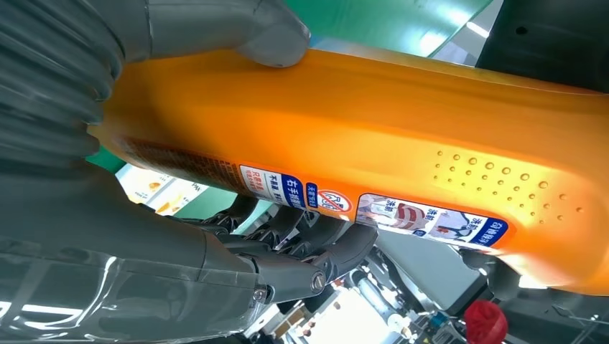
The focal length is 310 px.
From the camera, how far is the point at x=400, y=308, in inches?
~60.0 inches

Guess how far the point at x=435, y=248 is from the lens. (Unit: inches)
~51.9 inches

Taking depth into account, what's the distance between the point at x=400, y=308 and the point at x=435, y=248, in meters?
~0.413 meters

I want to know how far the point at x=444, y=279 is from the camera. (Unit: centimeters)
~127.1 centimeters

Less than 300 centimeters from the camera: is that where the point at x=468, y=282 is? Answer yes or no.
yes

